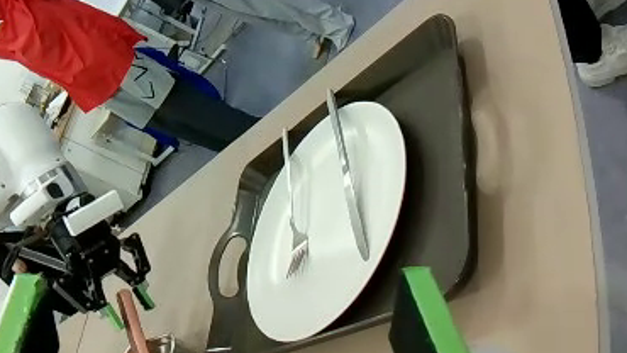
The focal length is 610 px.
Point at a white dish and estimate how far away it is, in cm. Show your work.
Position in the image: (297, 306)
Opposite edges: (269, 337), (384, 108)
Span in the image = sqrt((384 - 269)^2 + (337 - 108)^2) = 256 px
True span ≈ 25.3 cm
Depth = focal length * true span / span in the image = 610 * 25.3 / 256 = 60.3 cm
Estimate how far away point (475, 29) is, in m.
0.56
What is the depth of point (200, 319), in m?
0.80
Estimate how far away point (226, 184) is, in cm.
95.3
